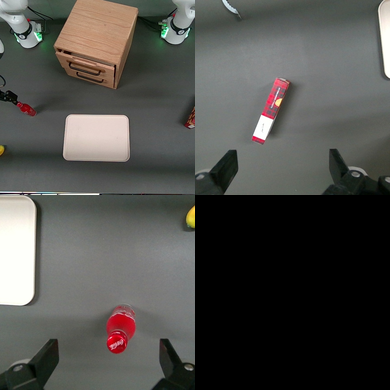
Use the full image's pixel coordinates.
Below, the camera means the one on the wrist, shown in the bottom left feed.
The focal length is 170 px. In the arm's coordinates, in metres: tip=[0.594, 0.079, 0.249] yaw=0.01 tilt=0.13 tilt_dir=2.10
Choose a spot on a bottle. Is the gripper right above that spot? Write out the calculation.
Bottle: at (120, 329)
Spot straight below the gripper: (119, 309)
Offset right in the picture ≈ 0.006 m
Offset up in the picture ≈ -0.014 m
Picture right, in the arm's axes = (cos(yaw), sin(yaw)) = (cos(0.01), sin(0.01)) = (1.000, 0.010)
Picture up, in the arm's axes = (-sin(yaw), cos(yaw)) = (-0.010, 1.000)
Move = offset right × picture right + offset up × picture up = 0.006 × (1.000, 0.010) + (-0.014) × (-0.010, 1.000) = (0.006, -0.014) m
New position = tip + move = (0.594, 0.079) + (0.006, -0.014) = (0.600, 0.065) m
Distance to move = √(0.006² + (-0.014)²) = 0.015 m
Lined up (within 0.02 m)? 0.015 < 0.02, so yes
